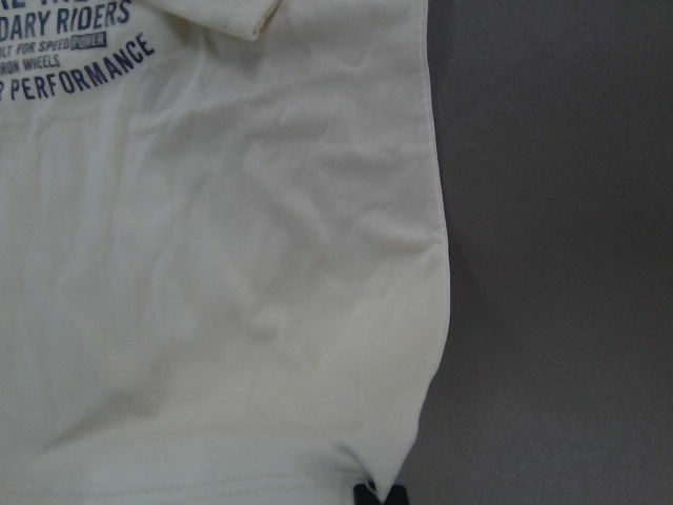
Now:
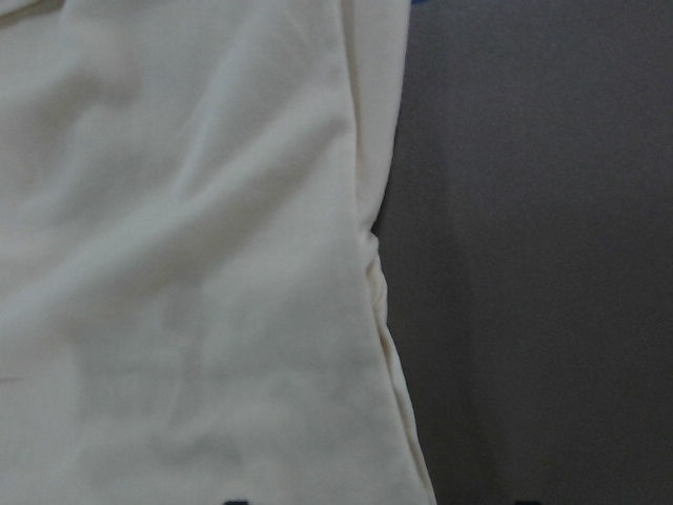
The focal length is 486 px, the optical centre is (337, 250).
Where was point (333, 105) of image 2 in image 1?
out of view
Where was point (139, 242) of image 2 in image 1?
out of view
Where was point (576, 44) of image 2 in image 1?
out of view
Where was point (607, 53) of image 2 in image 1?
out of view
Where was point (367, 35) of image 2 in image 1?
out of view
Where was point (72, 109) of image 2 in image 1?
out of view
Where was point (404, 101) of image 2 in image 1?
out of view
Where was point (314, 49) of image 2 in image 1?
out of view
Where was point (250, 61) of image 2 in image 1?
out of view
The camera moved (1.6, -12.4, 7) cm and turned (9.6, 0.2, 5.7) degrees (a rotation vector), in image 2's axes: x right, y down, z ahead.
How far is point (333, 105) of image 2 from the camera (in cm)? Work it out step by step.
In image 1: out of view, so can't triangulate
Depth ≈ 15.7 cm
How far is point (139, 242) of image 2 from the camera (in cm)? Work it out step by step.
In image 1: out of view, so can't triangulate
Depth ≈ 16.6 cm
